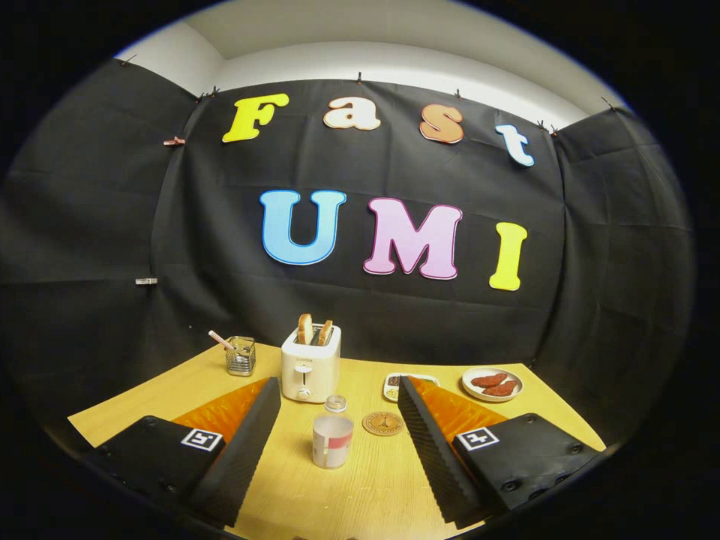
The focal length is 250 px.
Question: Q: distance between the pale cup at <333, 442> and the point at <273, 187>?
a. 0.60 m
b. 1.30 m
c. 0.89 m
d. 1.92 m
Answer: c

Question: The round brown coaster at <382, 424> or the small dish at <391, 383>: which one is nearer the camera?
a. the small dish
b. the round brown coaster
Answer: b

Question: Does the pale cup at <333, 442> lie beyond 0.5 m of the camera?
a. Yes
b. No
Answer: b

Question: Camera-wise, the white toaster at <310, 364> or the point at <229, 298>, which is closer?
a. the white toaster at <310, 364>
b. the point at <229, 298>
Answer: a

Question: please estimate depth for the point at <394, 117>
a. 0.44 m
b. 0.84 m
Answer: b

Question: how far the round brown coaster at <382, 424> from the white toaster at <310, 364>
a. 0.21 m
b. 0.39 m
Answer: a

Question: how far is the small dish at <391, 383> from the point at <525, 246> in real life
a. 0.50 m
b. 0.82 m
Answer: b

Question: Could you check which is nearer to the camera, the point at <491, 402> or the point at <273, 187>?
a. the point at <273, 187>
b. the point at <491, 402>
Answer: b

